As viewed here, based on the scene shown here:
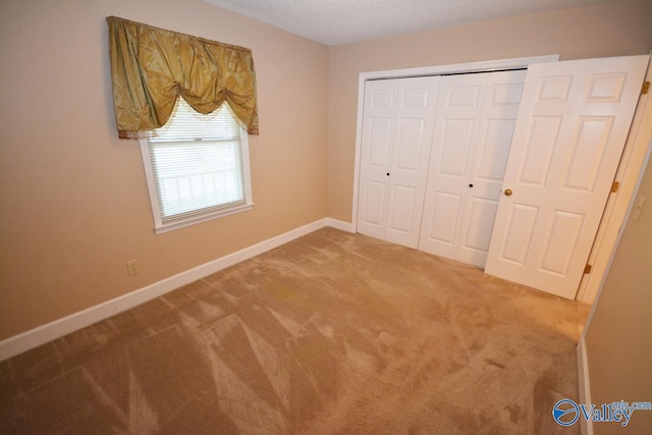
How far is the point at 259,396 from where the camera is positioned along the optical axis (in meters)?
1.59

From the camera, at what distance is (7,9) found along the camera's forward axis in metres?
1.53

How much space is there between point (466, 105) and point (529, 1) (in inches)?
35.2

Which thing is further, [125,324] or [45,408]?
[125,324]

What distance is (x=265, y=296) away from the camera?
251 centimetres

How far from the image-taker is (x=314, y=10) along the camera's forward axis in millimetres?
2461

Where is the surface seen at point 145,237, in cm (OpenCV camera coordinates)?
(-156, 18, 234)

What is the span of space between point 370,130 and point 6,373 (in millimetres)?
3839

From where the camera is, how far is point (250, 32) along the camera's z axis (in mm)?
2691

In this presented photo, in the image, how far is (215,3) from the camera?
93.4 inches

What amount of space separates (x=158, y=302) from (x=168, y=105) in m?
1.68

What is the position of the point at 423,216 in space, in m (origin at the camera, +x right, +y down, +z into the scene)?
(1.23, -0.01, 3.42)

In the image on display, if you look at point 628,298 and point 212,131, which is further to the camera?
point 212,131

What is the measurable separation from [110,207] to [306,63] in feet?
8.64

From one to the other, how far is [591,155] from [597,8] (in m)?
1.15

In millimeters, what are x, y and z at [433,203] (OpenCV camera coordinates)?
(1309, -174, 3311)

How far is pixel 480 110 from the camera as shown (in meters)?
2.79

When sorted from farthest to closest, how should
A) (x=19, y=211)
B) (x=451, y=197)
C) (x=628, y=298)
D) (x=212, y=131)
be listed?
(x=451, y=197), (x=212, y=131), (x=19, y=211), (x=628, y=298)

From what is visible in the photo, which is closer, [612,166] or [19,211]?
[19,211]

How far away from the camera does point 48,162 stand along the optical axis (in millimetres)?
1782

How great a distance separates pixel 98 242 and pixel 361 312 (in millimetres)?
2154

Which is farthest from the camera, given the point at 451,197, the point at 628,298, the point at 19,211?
the point at 451,197

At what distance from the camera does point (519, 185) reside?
8.51ft
